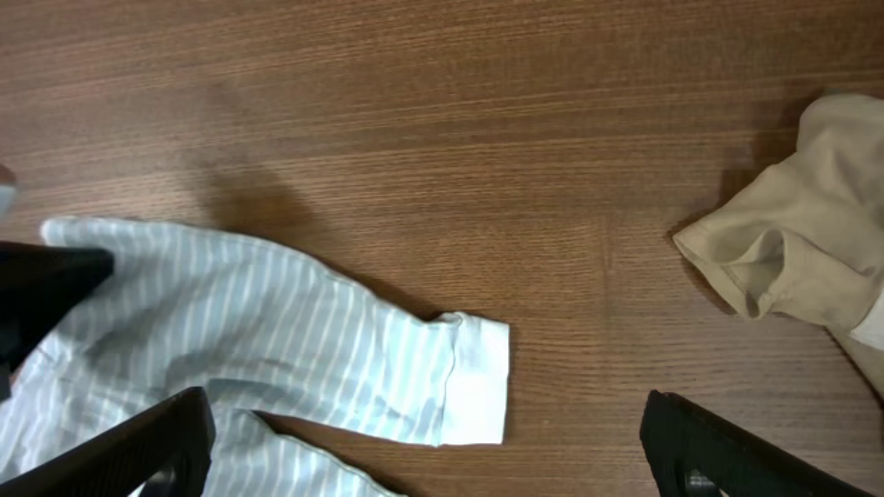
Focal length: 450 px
- the white cuff at (474, 413) left/right from fingers: 2.0 centimeters to the right.
- the garment at (218, 312) left-right offset: 13.6 centimeters to the left.
